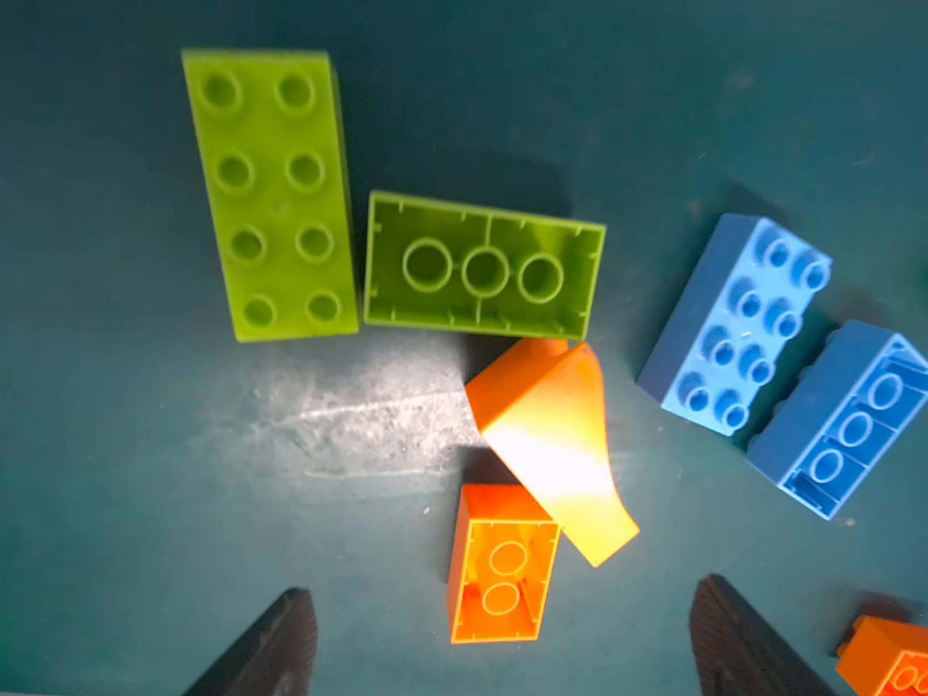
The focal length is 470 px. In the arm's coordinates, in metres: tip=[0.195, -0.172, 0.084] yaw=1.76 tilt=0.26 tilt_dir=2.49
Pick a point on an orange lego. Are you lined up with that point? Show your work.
Orange lego: at (538, 395)
Spot straight below the gripper: (449, 416)
Offset right in the picture ≈ 0.022 m
Offset up in the picture ≈ 0.019 m
Picture right, in the arm's axes = (cos(yaw), sin(yaw)) = (cos(1.76), sin(1.76)) = (-0.188, 0.982)
Picture up, in the arm's axes = (-sin(yaw), cos(yaw)) = (-0.982, -0.188)
Move = offset right × picture right + offset up × picture up = 0.022 × (-0.188, 0.982) + 0.019 × (-0.982, -0.188) = (-0.023, 0.018) m
Target = tip + move = (0.195, -0.172) + (-0.023, 0.018) = (0.172, -0.154) m
Distance to move = √((-0.023)² + 0.018²) = 0.029 m
Lined up (within 0.02 m)? 0.029 ≥ 0.02, so no
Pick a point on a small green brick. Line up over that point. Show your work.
Small green brick: at (264, 98)
Spot straight below the gripper: (449, 416)
Offset right in the picture ≈ -0.044 m
Offset up in the picture ≈ 0.092 m
Picture right, in the arm's axes = (cos(yaw), sin(yaw)) = (cos(1.76), sin(1.76)) = (-0.188, 0.982)
Picture up, in the arm's axes = (-sin(yaw), cos(yaw)) = (-0.982, -0.188)
Move = offset right × picture right + offset up × picture up = -0.044 × (-0.188, 0.982) + 0.092 × (-0.982, -0.188) = (-0.082, -0.061) m
Target = tip + move = (0.195, -0.172) + (-0.082, -0.061) = (0.113, -0.233) m
Distance to move = √((-0.082)² + (-0.061)²) = 0.102 m
Lined up to begin with (within 0.02 m)? 0.102 ≥ 0.02, so no
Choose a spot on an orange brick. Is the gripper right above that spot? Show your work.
Orange brick: at (506, 543)
Spot straight below the gripper: (449, 416)
Offset right in the picture ≈ 0.015 m
Offset up in the picture ≈ -0.037 m
Picture right, in the arm's axes = (cos(yaw), sin(yaw)) = (cos(1.76), sin(1.76)) = (-0.188, 0.982)
Picture up, in the arm's axes = (-sin(yaw), cos(yaw)) = (-0.982, -0.188)
Move = offset right × picture right + offset up × picture up = 0.015 × (-0.188, 0.982) + (-0.037) × (-0.982, -0.188) = (0.034, 0.022) m
Target = tip + move = (0.195, -0.172) + (0.034, 0.022) = (0.229, -0.150) m
Distance to move = √(0.034² + 0.022²) = 0.040 m
Lined up (within 0.02 m)? 0.040 ≥ 0.02, so no
